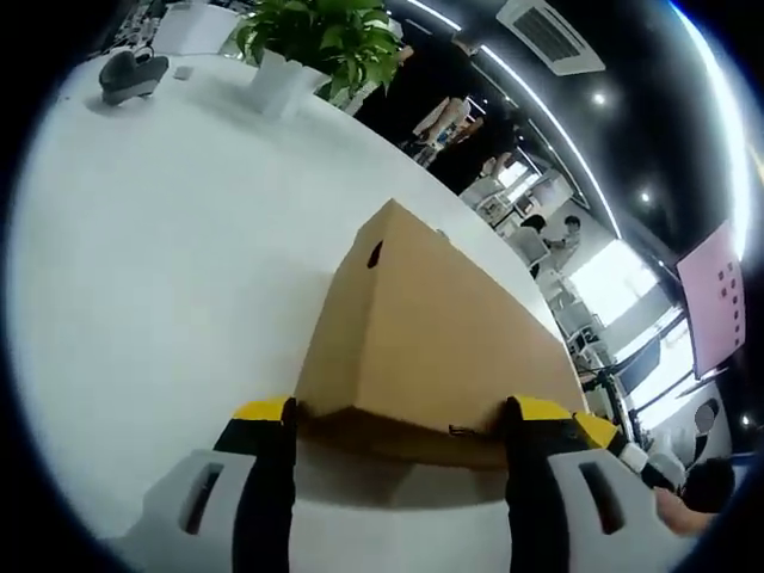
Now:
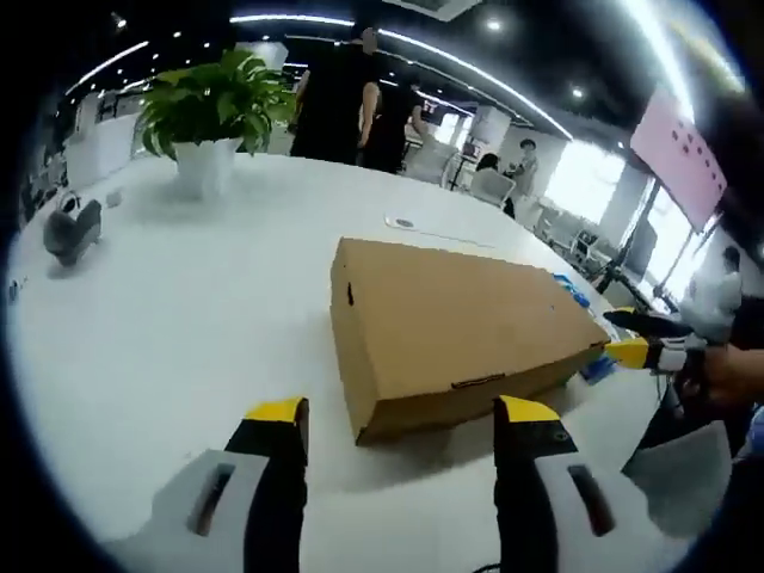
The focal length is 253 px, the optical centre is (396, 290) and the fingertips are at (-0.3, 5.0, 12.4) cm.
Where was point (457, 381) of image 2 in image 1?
[451, 423]
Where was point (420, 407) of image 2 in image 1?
[393, 433]
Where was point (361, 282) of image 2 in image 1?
[392, 249]
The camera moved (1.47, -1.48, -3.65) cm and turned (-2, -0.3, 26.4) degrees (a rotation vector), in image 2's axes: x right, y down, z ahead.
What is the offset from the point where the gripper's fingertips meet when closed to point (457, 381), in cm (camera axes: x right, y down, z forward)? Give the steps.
Same point in image 1: (451, 423)
Lens distortion: too large to triangulate
Estimated depth ≈ 13.3 cm
Right of the camera ≈ 3.4 cm
Down from the camera ≈ 5.1 cm
Offset = (right, down, depth) - fingertips = (3.4, 5.1, 13.3) - (-0.3, 5.0, 12.4) = (3.7, 0.1, 0.9) cm
If I closed now, would that point be between the fingertips? maybe
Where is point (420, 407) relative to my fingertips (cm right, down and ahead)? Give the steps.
Same point in image 1: (393, 433)
Lens distortion: too large to triangulate
Estimated depth ≈ 13.5 cm
Right of the camera ≈ 1.4 cm
Down from the camera ≈ 6.8 cm
Offset = (right, down, depth) - fingertips = (1.4, 6.8, 13.5) - (-0.3, 5.0, 12.4) = (1.7, 1.8, 1.1) cm
If I closed now, would that point be between the fingertips? maybe
